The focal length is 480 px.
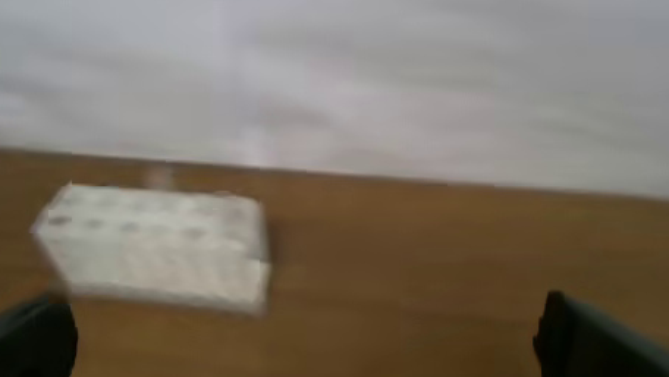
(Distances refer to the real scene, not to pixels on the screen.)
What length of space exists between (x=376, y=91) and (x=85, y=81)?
31.7cm

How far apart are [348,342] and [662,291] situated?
0.293m

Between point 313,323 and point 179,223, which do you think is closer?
point 179,223

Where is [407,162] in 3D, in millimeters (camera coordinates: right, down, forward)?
(80, -30, 541)

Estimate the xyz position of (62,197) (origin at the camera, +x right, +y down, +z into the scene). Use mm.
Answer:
(-238, 8, 404)

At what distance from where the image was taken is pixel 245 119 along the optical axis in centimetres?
52.1

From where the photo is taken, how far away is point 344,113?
0.504m

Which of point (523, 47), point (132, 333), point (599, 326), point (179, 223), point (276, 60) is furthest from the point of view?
point (276, 60)

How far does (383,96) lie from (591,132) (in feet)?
0.695

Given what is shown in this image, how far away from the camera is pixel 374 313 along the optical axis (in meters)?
0.432

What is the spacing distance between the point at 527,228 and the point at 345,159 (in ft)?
0.671

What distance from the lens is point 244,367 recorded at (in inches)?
15.40

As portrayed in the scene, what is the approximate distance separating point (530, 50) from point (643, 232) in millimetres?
229

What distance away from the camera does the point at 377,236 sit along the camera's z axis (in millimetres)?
496

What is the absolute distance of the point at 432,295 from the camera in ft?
1.464

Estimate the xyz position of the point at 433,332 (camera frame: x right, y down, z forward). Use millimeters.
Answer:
(84, 123, 419)

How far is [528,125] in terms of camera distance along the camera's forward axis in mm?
494

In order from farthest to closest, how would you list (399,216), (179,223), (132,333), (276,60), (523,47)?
(399,216)
(276,60)
(523,47)
(132,333)
(179,223)

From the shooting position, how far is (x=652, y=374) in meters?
0.069

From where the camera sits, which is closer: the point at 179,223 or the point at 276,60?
the point at 179,223

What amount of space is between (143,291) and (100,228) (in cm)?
7.6

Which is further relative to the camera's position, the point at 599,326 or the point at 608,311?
the point at 608,311

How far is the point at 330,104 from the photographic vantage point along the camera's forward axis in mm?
498
